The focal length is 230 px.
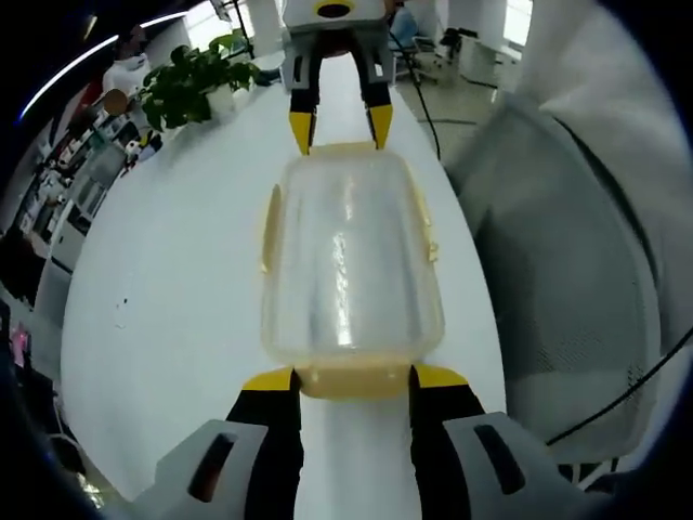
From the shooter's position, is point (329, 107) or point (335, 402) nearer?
point (335, 402)

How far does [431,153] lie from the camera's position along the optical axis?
1.146ft

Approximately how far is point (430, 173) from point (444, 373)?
1.022ft

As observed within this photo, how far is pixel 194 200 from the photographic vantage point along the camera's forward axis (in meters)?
0.353

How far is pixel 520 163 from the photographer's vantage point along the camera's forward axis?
8.30 inches

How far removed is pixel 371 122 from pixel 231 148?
0.396 m

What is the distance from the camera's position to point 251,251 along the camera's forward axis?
285 mm

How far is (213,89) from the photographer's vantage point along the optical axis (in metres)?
0.410

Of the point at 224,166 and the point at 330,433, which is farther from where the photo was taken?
the point at 224,166

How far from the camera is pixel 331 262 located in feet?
0.723

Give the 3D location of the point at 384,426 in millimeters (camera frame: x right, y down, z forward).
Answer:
(32, 162, 183)

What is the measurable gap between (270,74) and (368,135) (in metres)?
0.593

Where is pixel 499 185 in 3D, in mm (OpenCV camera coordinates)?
(200, -103, 253)

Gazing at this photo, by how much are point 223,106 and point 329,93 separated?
30.3 centimetres

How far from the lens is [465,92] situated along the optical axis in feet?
6.817

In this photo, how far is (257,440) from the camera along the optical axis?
0.048 meters

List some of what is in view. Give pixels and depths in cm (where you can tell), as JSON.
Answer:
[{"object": "grey mesh chair", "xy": [563, 282]}, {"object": "white desk", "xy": [173, 282], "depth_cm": 27.5}, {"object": "container", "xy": [349, 265], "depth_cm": 21.8}, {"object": "potted plant", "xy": [195, 92]}]

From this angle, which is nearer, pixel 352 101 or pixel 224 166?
pixel 224 166
